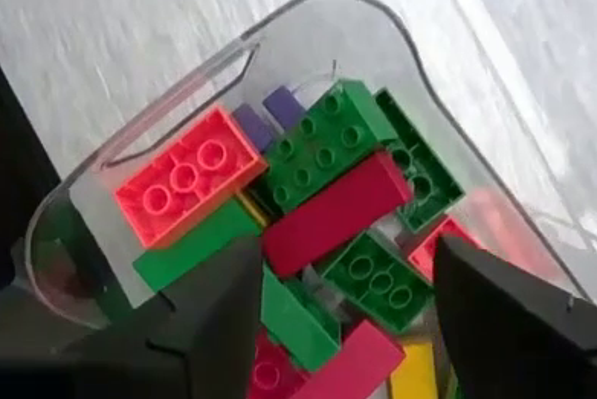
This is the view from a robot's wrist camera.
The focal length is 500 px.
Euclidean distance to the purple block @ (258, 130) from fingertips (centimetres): 13.9
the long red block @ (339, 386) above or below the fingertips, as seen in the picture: below
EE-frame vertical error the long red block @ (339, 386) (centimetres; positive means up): -14.1
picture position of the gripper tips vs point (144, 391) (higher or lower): higher
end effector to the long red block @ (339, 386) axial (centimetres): 10.9
